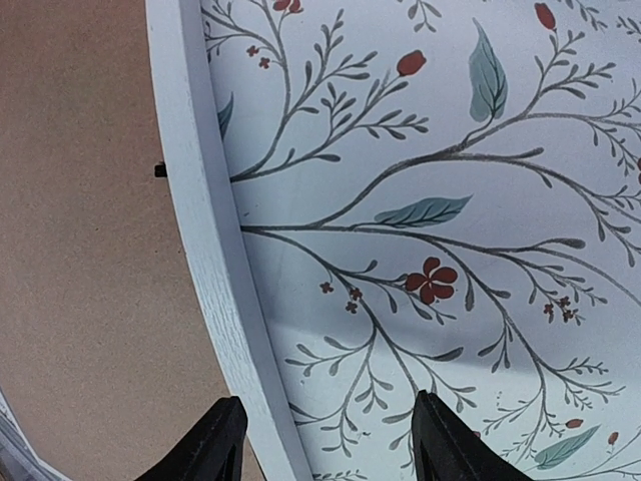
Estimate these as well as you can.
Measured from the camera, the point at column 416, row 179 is 9.9 cm away.
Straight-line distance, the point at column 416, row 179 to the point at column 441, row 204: 1.1 cm.
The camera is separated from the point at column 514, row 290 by 9.8 cm.
